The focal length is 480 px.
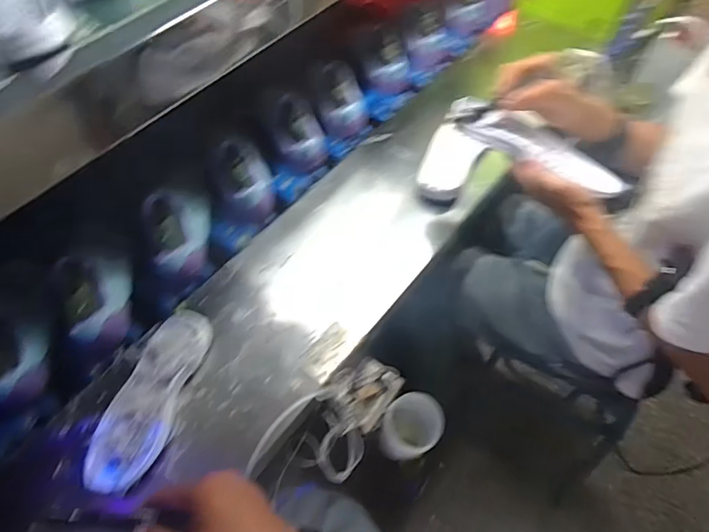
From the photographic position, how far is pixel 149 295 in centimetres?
70.9

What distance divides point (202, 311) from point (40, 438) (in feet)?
0.823

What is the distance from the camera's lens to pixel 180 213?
720 millimetres

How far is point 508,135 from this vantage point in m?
0.659

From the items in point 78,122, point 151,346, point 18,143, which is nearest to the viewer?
point 151,346

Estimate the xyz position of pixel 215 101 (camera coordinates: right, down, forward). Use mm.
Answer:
(-278, -327, 959)

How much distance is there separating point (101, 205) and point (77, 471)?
42.1cm

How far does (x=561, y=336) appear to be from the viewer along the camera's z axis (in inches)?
29.60

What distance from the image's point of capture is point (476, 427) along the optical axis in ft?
3.960

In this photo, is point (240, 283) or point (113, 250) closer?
point (240, 283)

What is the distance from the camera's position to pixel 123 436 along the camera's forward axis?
56.5cm

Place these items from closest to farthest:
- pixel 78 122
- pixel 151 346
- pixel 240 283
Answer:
1. pixel 151 346
2. pixel 240 283
3. pixel 78 122

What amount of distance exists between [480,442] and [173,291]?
85.2cm

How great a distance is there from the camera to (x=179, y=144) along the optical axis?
2.991 ft

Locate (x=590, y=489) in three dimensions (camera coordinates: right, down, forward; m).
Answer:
(0.525, 0.497, 1.070)

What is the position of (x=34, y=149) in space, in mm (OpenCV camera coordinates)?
(-570, -207, 857)

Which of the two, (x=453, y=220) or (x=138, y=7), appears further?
(x=453, y=220)

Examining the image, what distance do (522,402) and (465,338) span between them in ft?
0.703

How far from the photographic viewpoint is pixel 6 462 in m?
0.605

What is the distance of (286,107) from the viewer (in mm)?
854

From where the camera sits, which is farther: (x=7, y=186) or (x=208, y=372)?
(x=7, y=186)

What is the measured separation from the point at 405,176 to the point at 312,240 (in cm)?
20.2

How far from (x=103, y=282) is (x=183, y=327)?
5.55 inches
